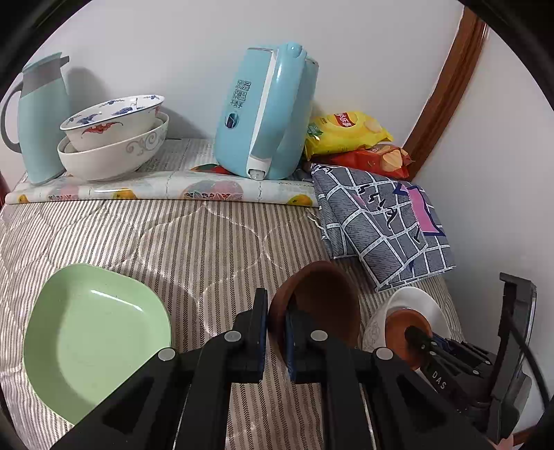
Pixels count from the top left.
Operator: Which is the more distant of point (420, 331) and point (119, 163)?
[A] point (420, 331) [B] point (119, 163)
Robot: B
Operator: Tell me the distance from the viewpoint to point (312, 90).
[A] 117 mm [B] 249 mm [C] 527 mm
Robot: B
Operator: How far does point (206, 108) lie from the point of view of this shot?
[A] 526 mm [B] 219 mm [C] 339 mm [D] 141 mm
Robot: C
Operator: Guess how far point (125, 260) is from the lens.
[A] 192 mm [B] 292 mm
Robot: A
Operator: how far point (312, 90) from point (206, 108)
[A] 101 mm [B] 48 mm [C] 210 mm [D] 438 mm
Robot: C
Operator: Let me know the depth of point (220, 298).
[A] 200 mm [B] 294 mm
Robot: A
